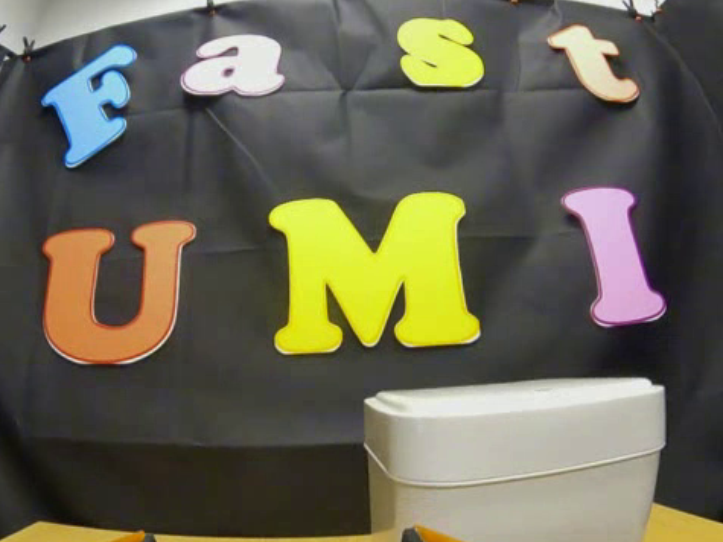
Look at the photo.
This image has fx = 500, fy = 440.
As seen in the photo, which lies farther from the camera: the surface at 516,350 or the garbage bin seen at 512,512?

the surface at 516,350

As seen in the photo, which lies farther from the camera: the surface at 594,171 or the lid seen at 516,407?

the surface at 594,171

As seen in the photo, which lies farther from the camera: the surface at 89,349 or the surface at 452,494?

the surface at 89,349

